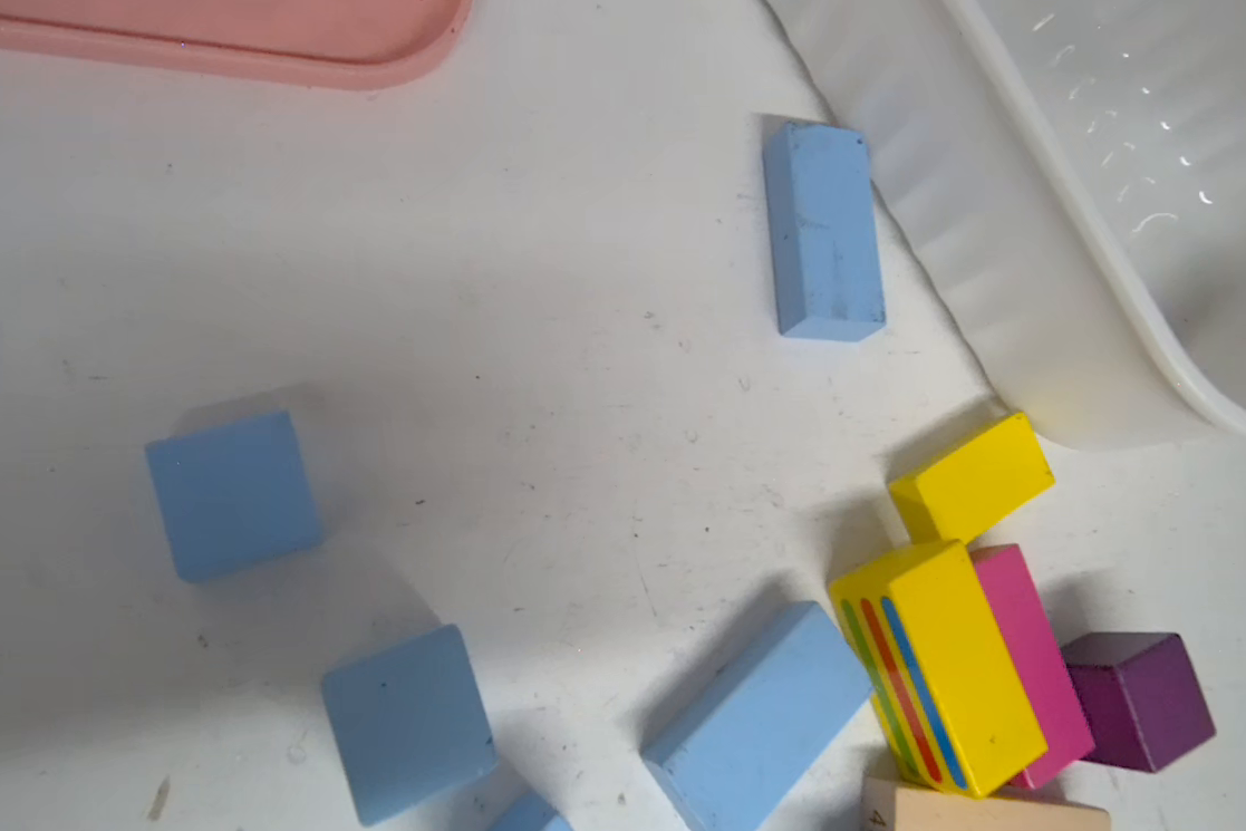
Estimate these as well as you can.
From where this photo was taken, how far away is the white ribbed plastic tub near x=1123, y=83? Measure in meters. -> 0.300m, roughly.
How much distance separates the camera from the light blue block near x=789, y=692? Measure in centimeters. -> Close to 19.5cm.
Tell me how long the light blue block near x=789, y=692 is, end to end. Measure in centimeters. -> It measures roughly 6.1cm.
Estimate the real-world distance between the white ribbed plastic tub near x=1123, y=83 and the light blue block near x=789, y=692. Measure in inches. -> My estimate is 10.9in.
